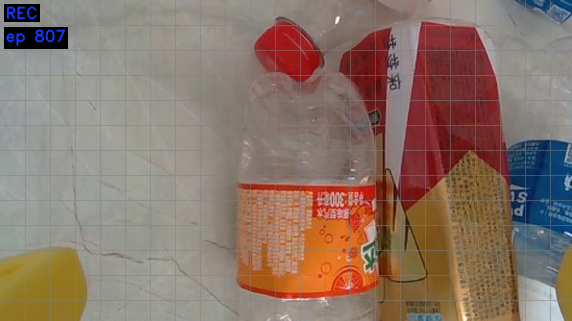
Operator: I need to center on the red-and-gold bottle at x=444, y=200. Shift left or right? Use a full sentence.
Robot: Measured against the claw, the red-and-gold bottle at x=444, y=200 lies right.
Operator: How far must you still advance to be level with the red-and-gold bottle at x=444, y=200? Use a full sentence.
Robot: Counting only the direction the gripper points, the red-and-gold bottle at x=444, y=200 is ahead of the jaw tips by 0.083 metres.
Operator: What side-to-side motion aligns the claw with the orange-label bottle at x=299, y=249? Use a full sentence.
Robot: I need to move sideways to line up with the orange-label bottle at x=299, y=249, and the move is 0.007 metres to the left.
